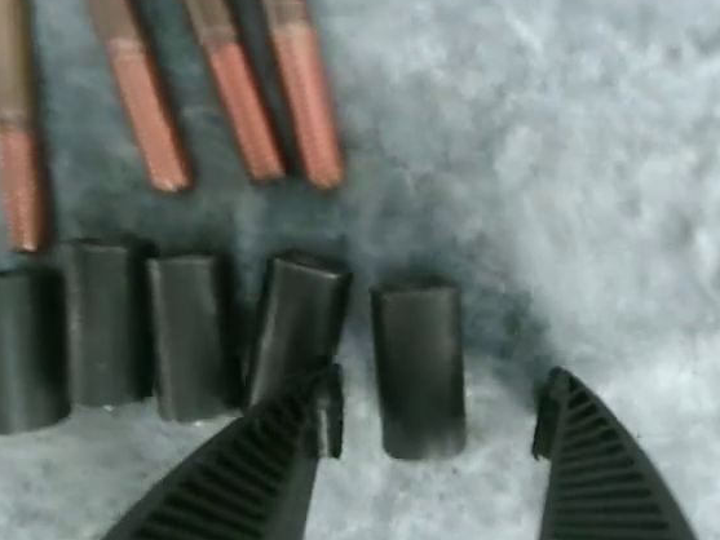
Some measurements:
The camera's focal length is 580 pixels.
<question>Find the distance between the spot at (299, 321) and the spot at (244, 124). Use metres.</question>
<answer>I get 0.042 metres.</answer>
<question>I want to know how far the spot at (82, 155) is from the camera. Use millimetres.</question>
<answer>Approximately 135 millimetres.</answer>
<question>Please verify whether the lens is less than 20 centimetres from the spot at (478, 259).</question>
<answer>Yes</answer>
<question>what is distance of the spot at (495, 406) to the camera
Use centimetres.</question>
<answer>The camera is 12.6 centimetres from the spot at (495, 406).</answer>
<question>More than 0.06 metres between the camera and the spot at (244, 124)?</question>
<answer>Yes</answer>
